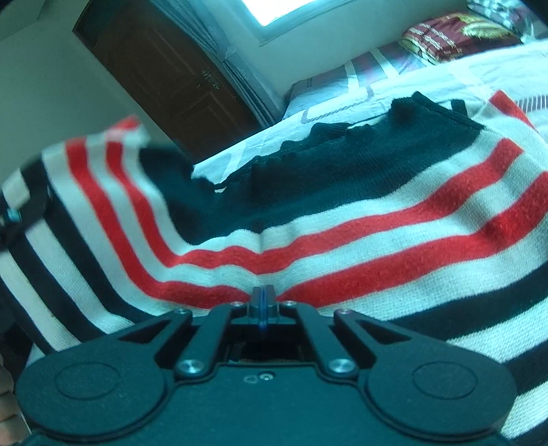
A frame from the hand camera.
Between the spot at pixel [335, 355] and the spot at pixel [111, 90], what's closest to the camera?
The spot at pixel [335, 355]
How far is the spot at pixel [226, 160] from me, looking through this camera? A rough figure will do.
About 37 cm
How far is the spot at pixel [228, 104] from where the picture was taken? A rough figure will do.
About 177 cm
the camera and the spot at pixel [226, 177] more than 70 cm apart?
No
